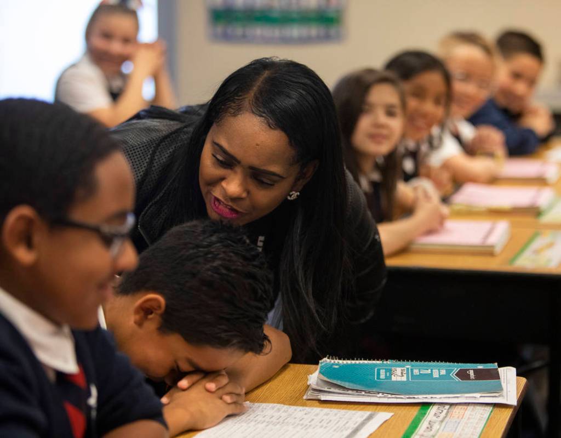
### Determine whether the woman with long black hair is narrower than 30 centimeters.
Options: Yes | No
No

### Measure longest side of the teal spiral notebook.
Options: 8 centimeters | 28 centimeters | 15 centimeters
28 centimeters

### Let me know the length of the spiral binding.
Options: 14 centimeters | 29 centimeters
29 centimeters

